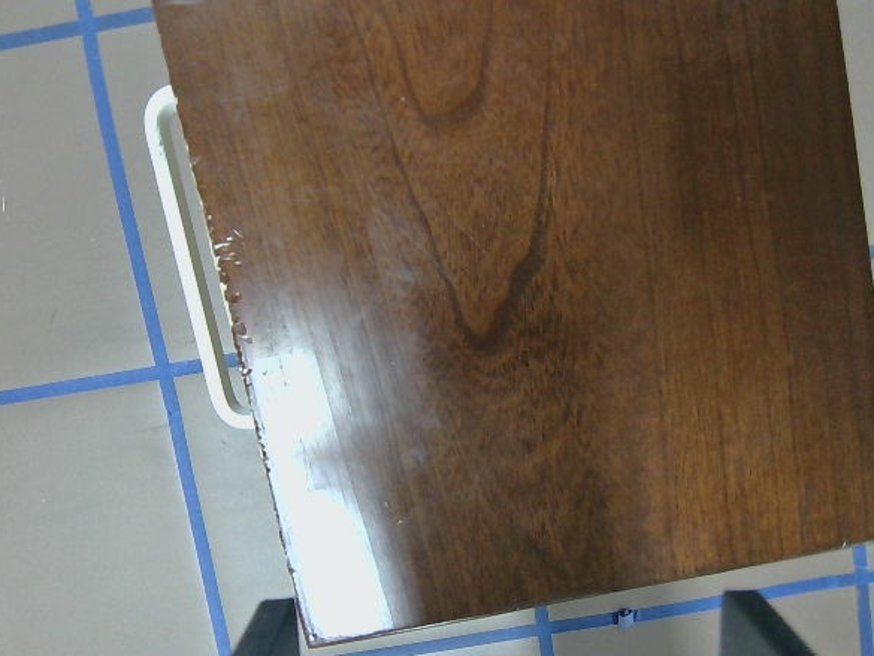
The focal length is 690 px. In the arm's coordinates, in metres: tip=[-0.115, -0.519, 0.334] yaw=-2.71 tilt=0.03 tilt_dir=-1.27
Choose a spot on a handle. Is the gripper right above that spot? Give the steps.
Handle: pixel (183, 242)
Where the gripper would land: (481, 472)
Offset right in the image ≈ -0.141 m
Offset up in the image ≈ 0.102 m
Image right, in the arm's axes = (cos(yaw), sin(yaw)) = (cos(-2.71), sin(-2.71)) = (-0.908, -0.418)
Image up, in the arm's axes = (-sin(yaw), cos(yaw)) = (0.418, -0.908)
Move = offset right * image right + offset up * image up = -0.141 * (-0.908, -0.418) + 0.102 * (0.418, -0.908) = (0.171, -0.034) m
New position = tip + move = (-0.115, -0.519) + (0.171, -0.034) = (0.056, -0.553) m
Length of the move = sqrt(0.171^2 + (-0.034)^2) = 0.174 m
Lined up (within 0.02 m)? 0.174 >= 0.02, so no
